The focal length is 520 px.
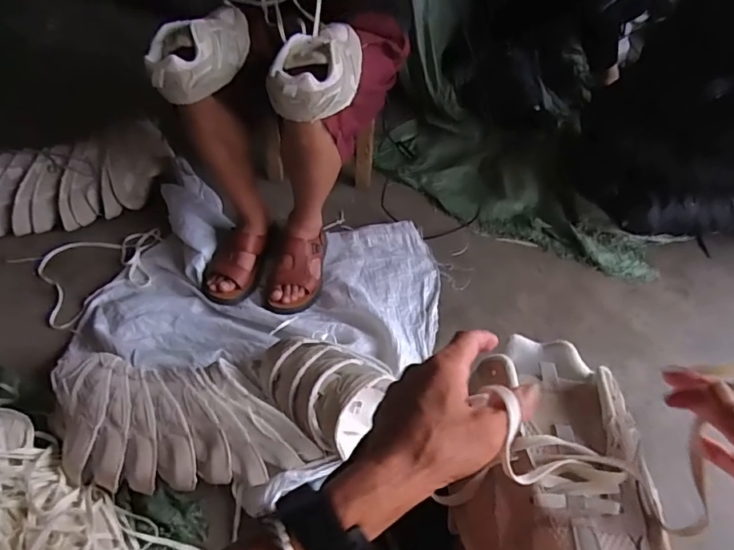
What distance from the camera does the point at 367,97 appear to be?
106.3 cm

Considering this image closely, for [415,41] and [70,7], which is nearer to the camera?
[415,41]

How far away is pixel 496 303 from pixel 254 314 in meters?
0.605

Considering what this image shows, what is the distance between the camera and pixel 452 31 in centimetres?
198.0

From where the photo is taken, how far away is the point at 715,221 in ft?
4.987

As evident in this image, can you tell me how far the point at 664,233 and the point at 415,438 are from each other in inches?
59.87

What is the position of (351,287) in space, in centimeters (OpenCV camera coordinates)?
(-3.9, 3.1, 130.3)

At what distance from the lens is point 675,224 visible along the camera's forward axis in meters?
1.494

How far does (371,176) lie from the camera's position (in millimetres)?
1641

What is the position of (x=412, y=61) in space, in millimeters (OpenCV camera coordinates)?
(166, -776, 1881)

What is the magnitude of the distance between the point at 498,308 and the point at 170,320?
0.809 metres

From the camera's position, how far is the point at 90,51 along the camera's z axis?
2.233m

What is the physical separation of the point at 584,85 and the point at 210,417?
1964 millimetres

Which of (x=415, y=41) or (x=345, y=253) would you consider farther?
(x=415, y=41)

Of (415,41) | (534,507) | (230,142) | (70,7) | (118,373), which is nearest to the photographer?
(534,507)

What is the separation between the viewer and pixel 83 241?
5.138ft

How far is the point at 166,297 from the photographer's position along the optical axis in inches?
52.07

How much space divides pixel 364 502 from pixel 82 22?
253.8cm

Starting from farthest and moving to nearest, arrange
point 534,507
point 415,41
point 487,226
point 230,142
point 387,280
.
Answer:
1. point 415,41
2. point 487,226
3. point 387,280
4. point 230,142
5. point 534,507

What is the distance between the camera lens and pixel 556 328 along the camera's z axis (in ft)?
4.218

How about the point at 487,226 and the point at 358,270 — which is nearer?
the point at 358,270

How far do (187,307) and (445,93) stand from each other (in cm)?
120.9

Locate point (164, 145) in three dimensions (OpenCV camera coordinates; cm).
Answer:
(-63.8, -41.0, 162.9)
